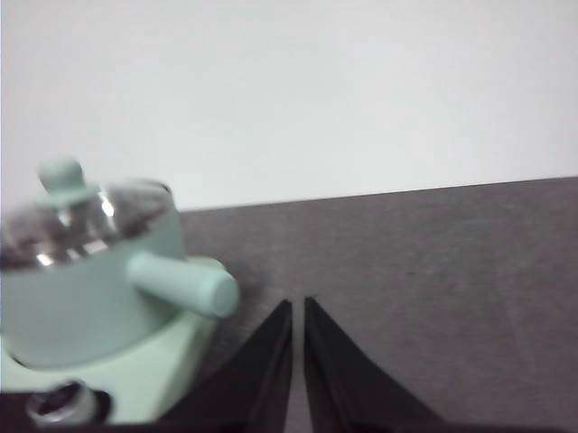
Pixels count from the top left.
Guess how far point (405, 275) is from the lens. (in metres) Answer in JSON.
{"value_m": 0.466}
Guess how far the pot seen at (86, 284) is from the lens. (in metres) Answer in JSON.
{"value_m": 0.283}
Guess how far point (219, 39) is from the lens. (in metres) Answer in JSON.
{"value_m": 0.668}
